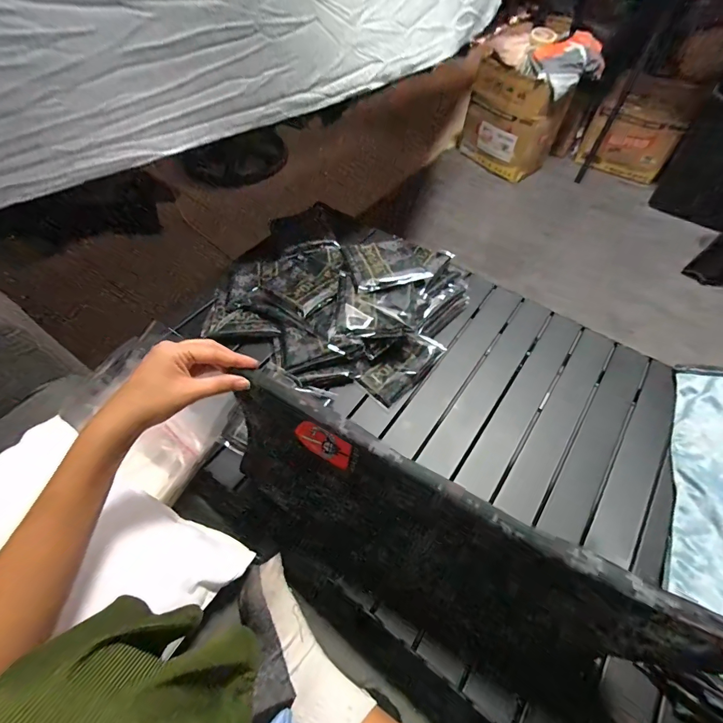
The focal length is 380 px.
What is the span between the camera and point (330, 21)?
1.741 ft

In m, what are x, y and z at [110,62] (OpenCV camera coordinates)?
(-0.315, -0.376, 0.476)

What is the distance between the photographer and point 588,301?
1323 millimetres

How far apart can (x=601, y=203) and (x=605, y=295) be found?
68.2 cm

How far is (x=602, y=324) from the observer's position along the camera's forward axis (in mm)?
1226

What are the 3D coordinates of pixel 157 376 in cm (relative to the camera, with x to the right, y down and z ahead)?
(-17.8, 1.3, 33.1)

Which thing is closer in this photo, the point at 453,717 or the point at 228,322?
the point at 453,717

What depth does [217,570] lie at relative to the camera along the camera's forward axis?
43.4cm

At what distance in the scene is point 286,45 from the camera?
0.535m

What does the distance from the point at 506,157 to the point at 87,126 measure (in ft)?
5.521

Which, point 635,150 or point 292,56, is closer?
point 292,56

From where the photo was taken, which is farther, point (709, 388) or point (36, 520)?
point (709, 388)

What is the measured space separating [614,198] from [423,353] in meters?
1.701

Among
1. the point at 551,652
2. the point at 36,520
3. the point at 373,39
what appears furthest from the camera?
the point at 373,39

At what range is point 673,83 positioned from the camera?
4.977 feet

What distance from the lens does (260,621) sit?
0.449 metres

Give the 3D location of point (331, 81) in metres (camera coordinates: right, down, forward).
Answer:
(-0.045, -0.420, 0.568)

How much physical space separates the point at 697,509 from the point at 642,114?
1.864 metres

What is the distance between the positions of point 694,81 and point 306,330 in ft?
6.338

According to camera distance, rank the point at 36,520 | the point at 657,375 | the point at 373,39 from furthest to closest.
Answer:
the point at 657,375
the point at 373,39
the point at 36,520

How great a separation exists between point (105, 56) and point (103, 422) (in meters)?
0.467

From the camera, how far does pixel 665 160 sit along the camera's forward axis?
165.2 cm

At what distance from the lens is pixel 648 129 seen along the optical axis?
1.651 meters
